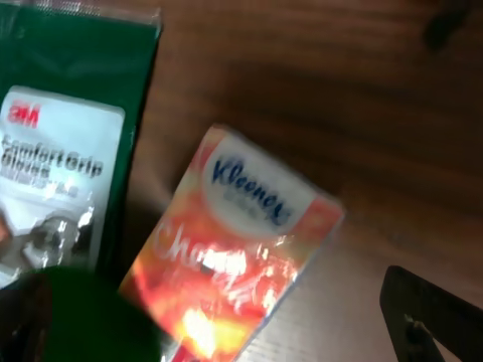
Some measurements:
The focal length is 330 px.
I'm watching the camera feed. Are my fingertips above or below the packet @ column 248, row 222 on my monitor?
below
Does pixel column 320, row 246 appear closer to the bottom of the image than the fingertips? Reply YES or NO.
NO
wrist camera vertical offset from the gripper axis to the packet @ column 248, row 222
up by 1.4 centimetres
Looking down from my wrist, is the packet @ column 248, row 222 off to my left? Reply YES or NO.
NO
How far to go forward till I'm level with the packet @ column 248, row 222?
2.0 centimetres
